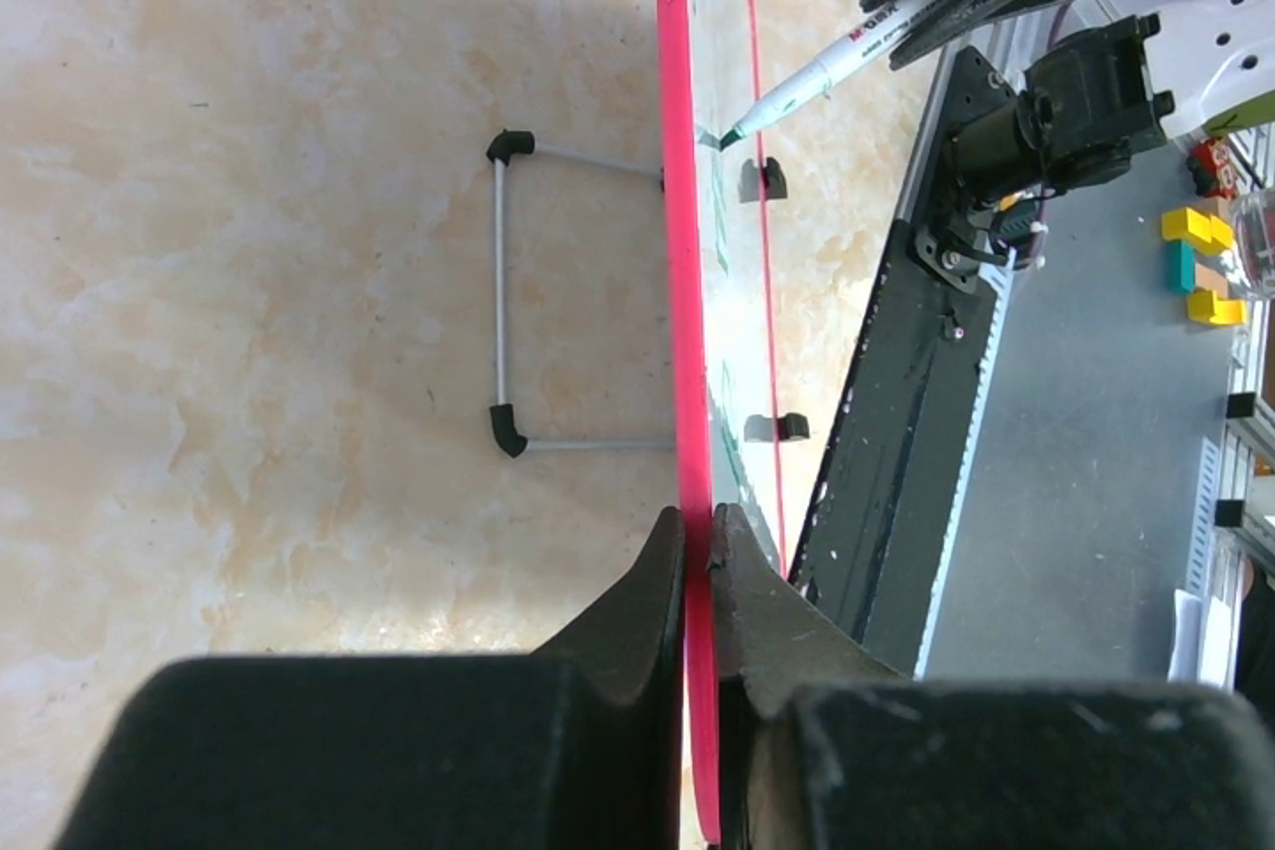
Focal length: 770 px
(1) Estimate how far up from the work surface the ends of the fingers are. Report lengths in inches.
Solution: 8.9 in
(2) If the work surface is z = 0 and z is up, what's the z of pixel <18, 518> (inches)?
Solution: 0.0 in
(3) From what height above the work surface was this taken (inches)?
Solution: 13.8 in
